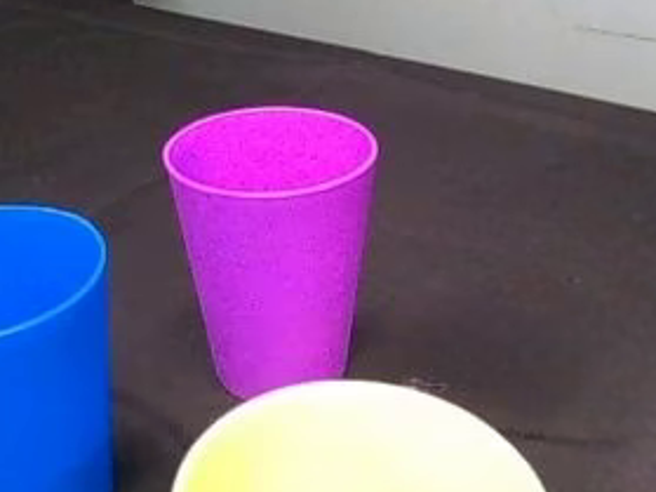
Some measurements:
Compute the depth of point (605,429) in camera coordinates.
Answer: 28.9 cm
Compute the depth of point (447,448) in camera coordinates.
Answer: 16.6 cm
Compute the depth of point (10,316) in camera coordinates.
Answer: 25.7 cm
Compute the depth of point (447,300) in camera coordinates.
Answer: 35.2 cm
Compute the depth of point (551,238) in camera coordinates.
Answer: 39.1 cm
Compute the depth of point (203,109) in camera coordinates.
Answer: 51.9 cm
